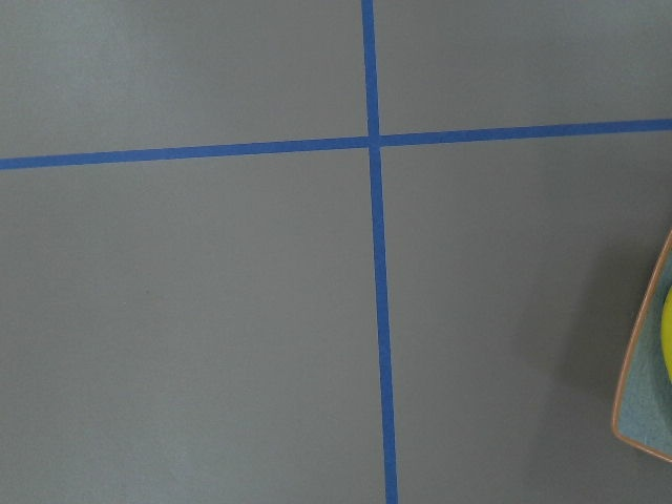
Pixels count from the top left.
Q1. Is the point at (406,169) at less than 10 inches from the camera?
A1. no

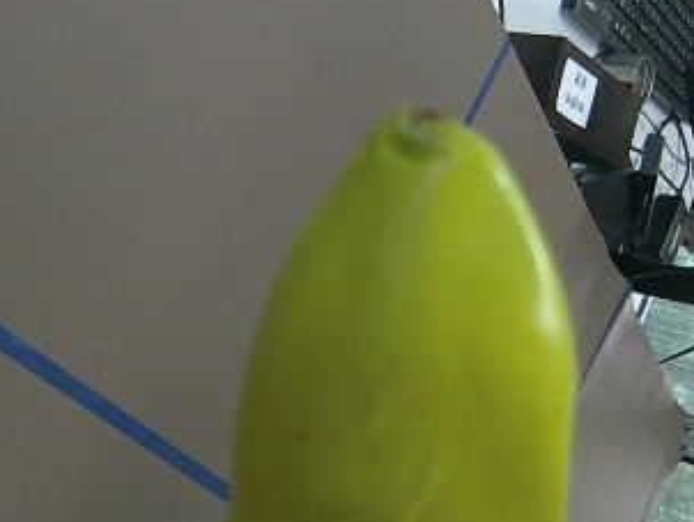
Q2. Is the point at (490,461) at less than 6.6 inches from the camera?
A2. yes

